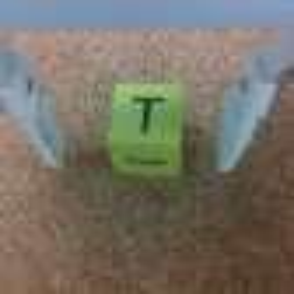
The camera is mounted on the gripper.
Operator: Please work out how wide the yellow block is.
Robot: 32 mm
Operator: How far is the yellow block from me, looking through this camera?
Robot: 166 mm
